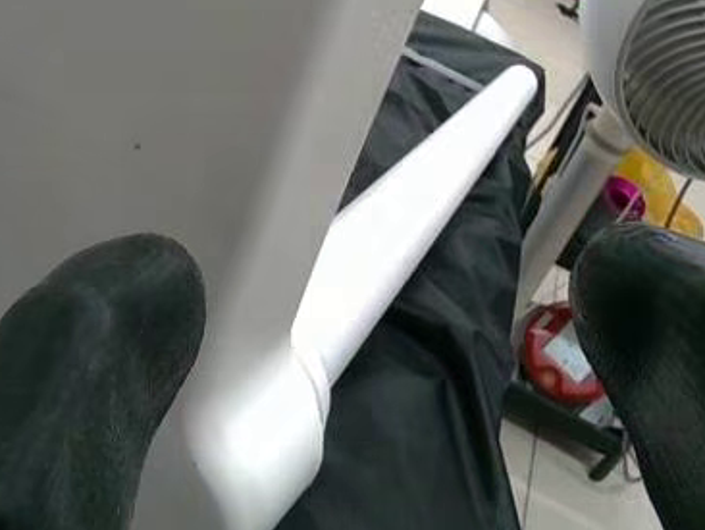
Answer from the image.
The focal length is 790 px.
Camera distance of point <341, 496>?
It's 225mm away.
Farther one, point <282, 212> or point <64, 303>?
I think point <282, 212>.
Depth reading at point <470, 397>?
That's 295mm.
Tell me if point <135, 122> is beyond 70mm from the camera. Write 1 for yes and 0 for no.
1
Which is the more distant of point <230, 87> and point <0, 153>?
Point <0, 153> is further.
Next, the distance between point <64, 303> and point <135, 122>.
I get 72mm.
